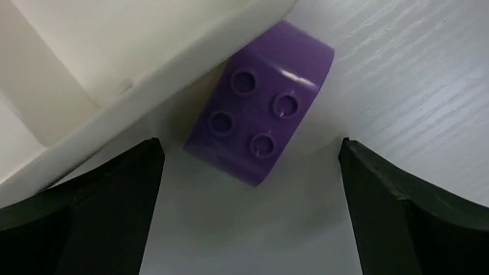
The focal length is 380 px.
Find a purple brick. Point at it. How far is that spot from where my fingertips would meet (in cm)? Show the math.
Where the fingertips would meet: at (249, 149), depth ≈ 14.9 cm
Purple brick: at (262, 104), depth ≈ 12.7 cm
Forward = object depth − fingertip depth = 12.7 − 14.9 = -2.2 cm
Right of the fingertips ≈ 0.5 cm
Down from the fingertips ≈ -1.8 cm
Distance = √(forward² + right² + down²) = √((-2.2)² + 0.5² + (-1.8)²) = 2.9 cm
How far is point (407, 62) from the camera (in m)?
0.143
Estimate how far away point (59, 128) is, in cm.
12.0
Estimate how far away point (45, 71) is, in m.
0.135
